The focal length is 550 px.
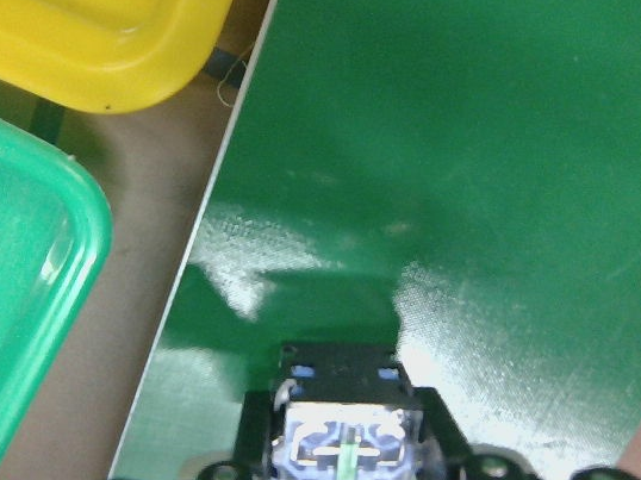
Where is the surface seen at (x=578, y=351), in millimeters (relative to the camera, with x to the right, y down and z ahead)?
(77, 33, 169)

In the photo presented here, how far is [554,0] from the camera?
137 mm

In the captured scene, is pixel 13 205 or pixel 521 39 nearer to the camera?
pixel 521 39

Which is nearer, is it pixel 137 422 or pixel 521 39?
pixel 521 39

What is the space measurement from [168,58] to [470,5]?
0.09 m

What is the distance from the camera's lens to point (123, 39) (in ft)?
0.59

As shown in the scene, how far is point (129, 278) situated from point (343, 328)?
0.10 m

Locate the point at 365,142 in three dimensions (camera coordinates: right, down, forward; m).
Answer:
(0.012, -0.025, 0.144)

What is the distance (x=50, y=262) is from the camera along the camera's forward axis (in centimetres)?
21.0

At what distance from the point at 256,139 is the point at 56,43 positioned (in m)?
0.08

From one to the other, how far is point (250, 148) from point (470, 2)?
0.07 metres

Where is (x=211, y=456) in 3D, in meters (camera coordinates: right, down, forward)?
(-0.033, 0.065, 0.167)

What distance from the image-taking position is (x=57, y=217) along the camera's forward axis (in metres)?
0.20

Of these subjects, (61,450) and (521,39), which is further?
(61,450)

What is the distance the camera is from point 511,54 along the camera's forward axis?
0.461 ft

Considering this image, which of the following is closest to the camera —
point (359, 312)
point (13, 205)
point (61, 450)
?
point (359, 312)

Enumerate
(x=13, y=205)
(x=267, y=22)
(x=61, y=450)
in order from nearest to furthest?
1. (x=267, y=22)
2. (x=13, y=205)
3. (x=61, y=450)

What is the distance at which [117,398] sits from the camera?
237 millimetres

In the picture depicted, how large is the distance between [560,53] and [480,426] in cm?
11.1

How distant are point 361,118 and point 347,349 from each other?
0.07 m

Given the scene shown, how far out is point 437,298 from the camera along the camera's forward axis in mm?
160

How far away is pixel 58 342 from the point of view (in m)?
0.20

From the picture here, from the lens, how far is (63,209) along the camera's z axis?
20.3 centimetres
